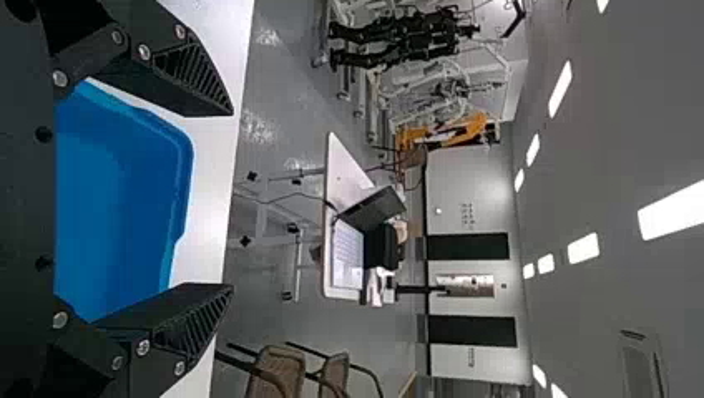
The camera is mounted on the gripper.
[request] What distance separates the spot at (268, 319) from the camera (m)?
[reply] 2.14 m.
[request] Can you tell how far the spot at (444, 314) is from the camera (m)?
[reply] 9.53 m.
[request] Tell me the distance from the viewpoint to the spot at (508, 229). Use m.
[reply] 9.33 m.
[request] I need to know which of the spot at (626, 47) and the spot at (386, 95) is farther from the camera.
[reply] The spot at (386, 95).
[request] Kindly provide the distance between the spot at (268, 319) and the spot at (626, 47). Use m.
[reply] 3.97 m.
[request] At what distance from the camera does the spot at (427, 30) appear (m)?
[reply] 3.02 m.
